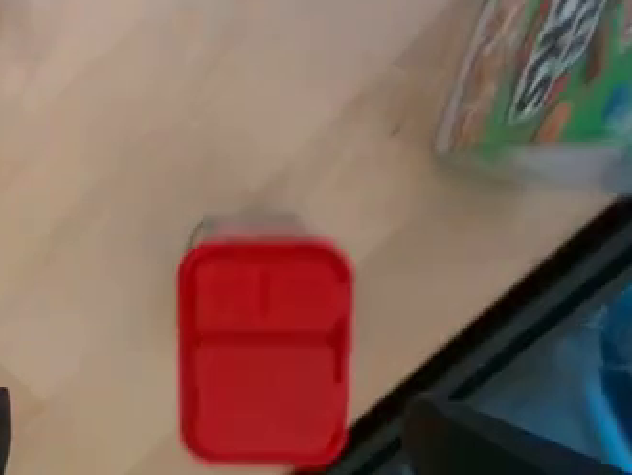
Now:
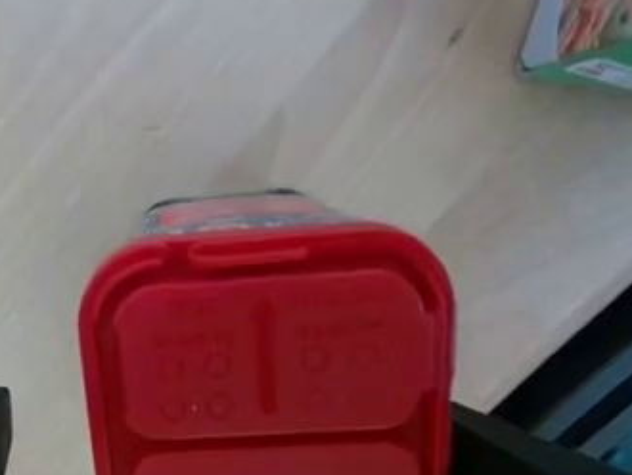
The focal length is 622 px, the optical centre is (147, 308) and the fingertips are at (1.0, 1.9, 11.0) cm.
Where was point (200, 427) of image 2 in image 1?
[232, 326]
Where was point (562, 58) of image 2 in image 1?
[449, 153]
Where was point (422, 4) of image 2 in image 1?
[375, 110]
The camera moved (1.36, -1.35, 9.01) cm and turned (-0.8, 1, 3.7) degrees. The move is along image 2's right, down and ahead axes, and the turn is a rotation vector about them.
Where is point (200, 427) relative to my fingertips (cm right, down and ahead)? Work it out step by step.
Match in image 1: (232, 326)
Lens distortion: small
Corrected for the turn = (232, 326) rotated by (0.8, -1, -3.7) degrees = (222, 312)
Disparity in y = 312 - 427 = -115 px
Pixels from centre = 312 - 308 = 4 px
Depth = (focal length × move down - pixels from centre × move ahead) / disparity = (622 × (-1.35) - 4 × 9.01) / (-115) = (-839.7 - 36.04) / (-115) = -875.74 / (-115) = 7.6 cm
Right of the camera = (x - centre x) × depth / focal length = (200 - 147) × 7.6 / 622 = 0.6 cm
Down from the camera = (y - centre y) × depth / focal length = (427 - 308) × 7.6 / 622 = 1.5 cm
Offset = (right, down, depth) - fingertips = (0.6, 1.5, 7.6) - (1.0, 1.9, 11.0) = (-0.4, -0.4, -3.4) cm
Between the fingers? maybe
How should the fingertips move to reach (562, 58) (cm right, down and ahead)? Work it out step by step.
Match in image 1: (449, 153)
Lens distortion: small
Corrected for the turn = (449, 153) rotated by (0.8, -1, -3.7) degrees = (426, 126)
Disparity in x = 426 - 562 = -136 px
Pixels from centre = 426 - 147 = 279 px
Depth = (focal length × move right - pixels from centre × move ahead) / disparity = (622 × 1.36 - 279 × 9.01) / (-136) = (845.92 - 2513.79) / (-136) = -1667.87 / (-136) = 12.3 cm
Right of the camera = (x - centre x) × depth / focal length = (562 - 147) × 12.3 / 622 = 8.2 cm
Down from the camera = (y - centre y) × depth / focal length = (58 - 308) × 12.3 / 622 = -4.9 cm
Offset = (right, down, depth) - fingertips = (8.2, -4.9, 12.3) - (1.0, 1.9, 11.0) = (7.2, -6.8, 1.3) cm
Between the fingers? no
